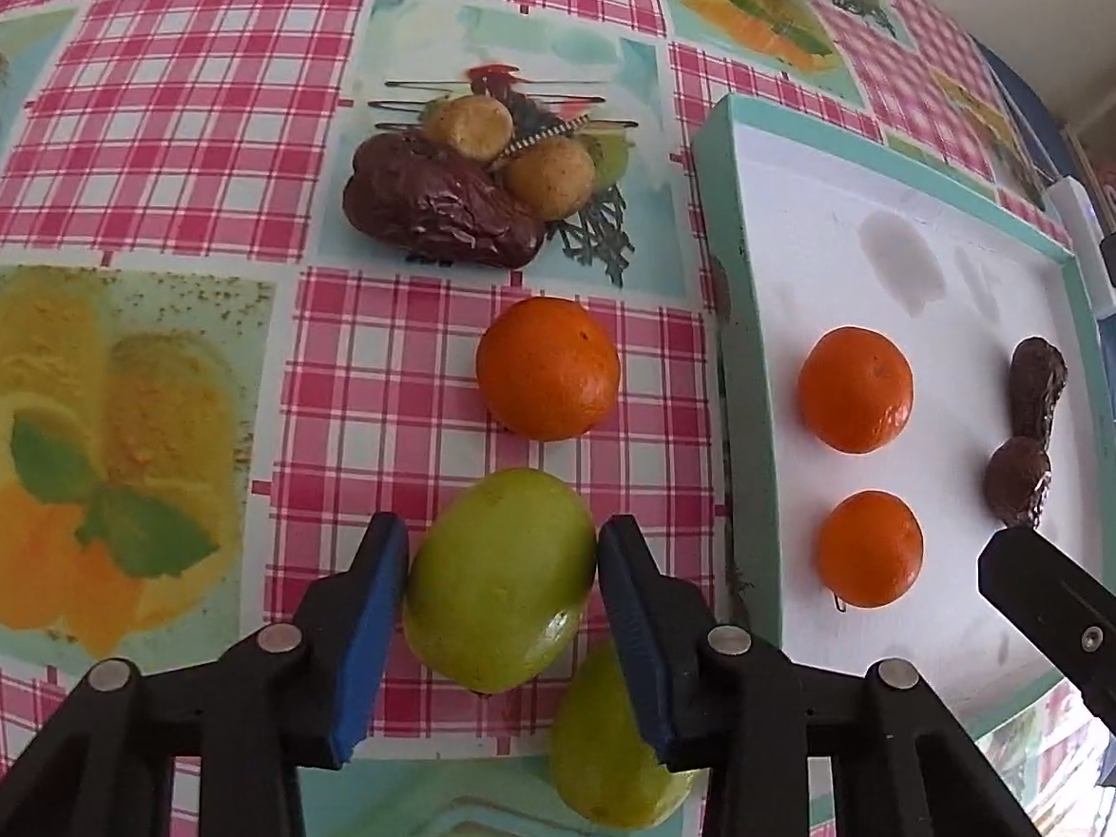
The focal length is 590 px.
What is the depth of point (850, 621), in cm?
15.6
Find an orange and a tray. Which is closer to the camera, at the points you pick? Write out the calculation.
Orange: at (547, 367), depth ≈ 13.2 cm
Tray: at (827, 229), depth ≈ 20.2 cm
Comparison: 13.2 < 20.2
Closer: orange
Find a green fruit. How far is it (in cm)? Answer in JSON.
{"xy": [499, 577], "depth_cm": 10.8}
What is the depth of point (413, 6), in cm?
18.9
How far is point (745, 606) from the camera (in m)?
0.144
